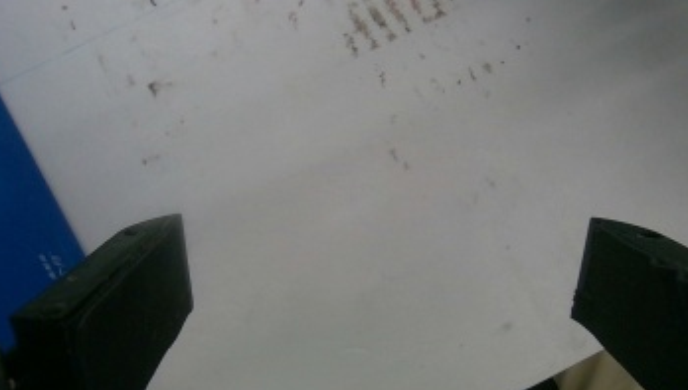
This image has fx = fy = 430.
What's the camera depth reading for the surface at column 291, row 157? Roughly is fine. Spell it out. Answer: Ten inches
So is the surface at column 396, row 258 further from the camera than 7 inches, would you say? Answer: Yes
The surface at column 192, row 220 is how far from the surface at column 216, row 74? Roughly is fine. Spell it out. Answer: Three inches
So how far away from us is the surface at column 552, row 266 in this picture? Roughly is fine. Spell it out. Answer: Ten inches
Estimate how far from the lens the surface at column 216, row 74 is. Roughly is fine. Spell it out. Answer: Ten inches
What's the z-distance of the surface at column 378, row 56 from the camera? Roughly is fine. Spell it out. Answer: Ten inches
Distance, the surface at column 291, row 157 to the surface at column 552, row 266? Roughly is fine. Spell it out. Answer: Seven inches
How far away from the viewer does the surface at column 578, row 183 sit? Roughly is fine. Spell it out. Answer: Ten inches
